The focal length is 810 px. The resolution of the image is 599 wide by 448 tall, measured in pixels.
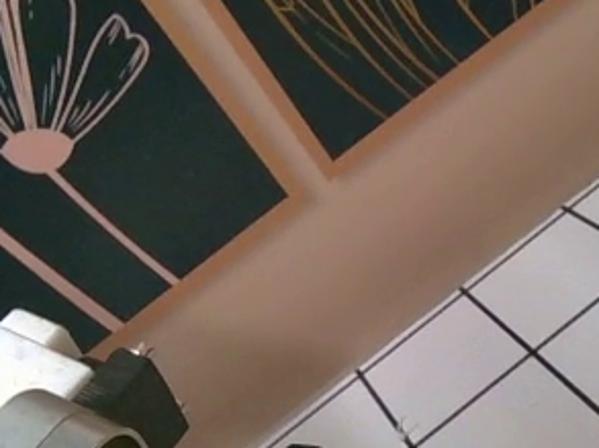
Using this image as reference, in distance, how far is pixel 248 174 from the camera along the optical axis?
0.617 meters

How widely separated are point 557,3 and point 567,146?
116mm

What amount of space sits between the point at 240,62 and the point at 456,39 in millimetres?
166

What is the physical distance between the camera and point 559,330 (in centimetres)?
50.9

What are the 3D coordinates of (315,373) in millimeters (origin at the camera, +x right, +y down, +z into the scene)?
(14, 127, 680)

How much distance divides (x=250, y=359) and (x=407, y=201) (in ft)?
0.593

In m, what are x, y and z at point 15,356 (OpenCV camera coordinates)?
(-0.055, 0.026, 0.162)

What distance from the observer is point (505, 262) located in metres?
0.596

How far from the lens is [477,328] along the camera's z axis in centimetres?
55.9

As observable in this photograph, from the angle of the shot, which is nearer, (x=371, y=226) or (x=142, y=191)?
(x=142, y=191)

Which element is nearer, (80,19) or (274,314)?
(80,19)

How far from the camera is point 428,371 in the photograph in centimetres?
55.4

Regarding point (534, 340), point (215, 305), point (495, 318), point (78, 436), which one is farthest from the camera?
point (215, 305)

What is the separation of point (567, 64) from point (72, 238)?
1.334ft

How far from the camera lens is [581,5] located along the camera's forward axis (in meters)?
0.645

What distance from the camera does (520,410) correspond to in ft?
1.562

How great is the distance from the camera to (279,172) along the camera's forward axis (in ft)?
2.042

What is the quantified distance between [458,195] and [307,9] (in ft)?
0.626

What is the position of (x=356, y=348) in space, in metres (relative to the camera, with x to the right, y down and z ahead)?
(0.049, 0.106, 0.678)

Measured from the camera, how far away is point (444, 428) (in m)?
0.502

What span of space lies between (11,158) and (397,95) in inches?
10.87

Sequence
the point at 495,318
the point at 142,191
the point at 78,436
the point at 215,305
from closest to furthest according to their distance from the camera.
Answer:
the point at 78,436, the point at 495,318, the point at 142,191, the point at 215,305
